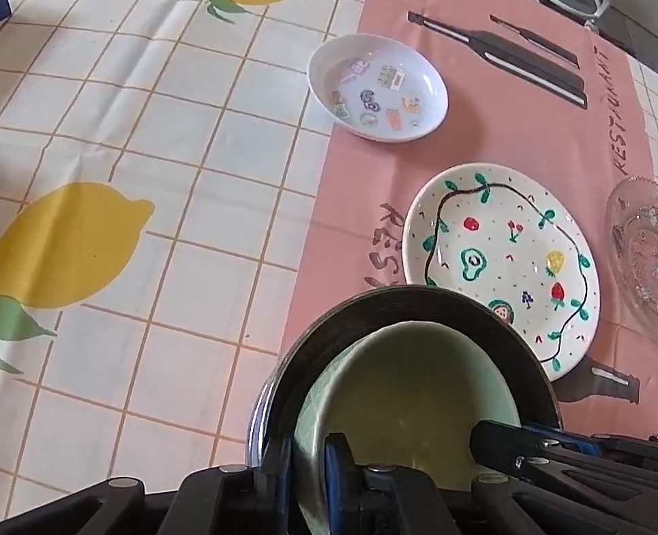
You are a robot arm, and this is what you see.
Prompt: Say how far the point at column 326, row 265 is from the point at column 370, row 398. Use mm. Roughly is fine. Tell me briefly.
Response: approx 125 millimetres

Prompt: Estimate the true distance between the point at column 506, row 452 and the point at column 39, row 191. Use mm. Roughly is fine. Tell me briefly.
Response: It comes to 279 millimetres.

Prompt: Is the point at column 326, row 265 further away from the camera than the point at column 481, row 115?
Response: no

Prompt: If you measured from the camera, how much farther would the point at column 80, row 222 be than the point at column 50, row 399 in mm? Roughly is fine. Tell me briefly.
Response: The point at column 80, row 222 is 36 millimetres farther back.

